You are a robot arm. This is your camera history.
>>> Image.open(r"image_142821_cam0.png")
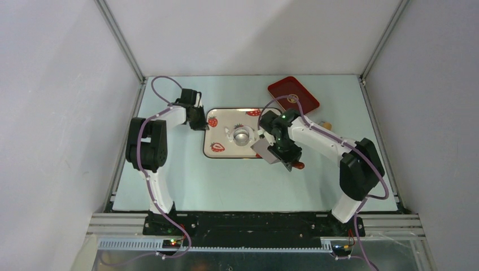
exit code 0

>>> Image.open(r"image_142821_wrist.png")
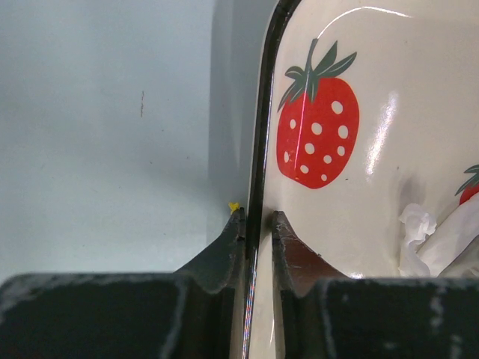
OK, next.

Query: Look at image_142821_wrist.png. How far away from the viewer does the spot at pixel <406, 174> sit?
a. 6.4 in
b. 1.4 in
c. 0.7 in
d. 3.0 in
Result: a
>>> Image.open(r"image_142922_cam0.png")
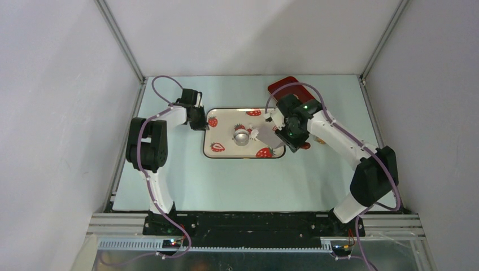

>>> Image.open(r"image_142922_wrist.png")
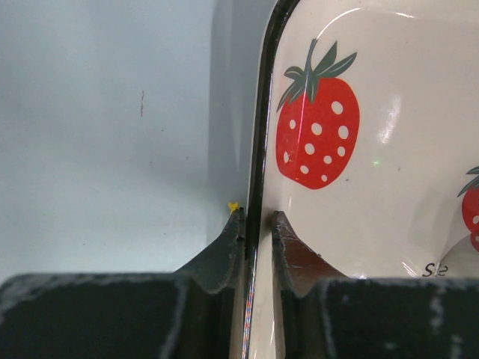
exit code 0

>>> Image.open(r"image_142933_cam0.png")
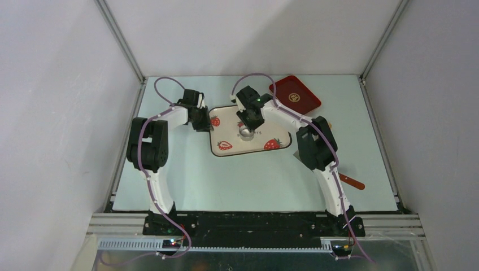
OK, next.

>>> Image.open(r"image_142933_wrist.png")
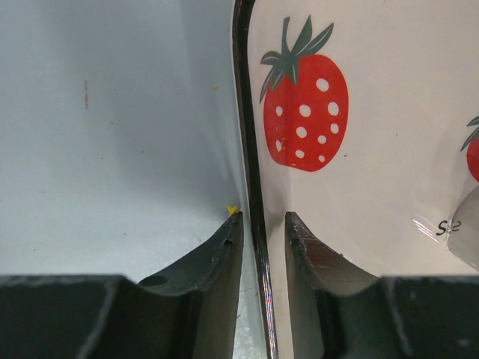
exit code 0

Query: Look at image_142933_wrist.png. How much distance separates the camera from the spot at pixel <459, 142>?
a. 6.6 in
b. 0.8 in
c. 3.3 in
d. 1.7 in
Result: a
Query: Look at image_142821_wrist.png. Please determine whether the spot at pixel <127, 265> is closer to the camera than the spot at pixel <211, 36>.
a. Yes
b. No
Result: b
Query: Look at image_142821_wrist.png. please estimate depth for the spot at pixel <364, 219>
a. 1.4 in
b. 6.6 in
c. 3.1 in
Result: b
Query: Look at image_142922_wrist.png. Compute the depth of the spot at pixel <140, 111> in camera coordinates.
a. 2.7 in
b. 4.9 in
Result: b
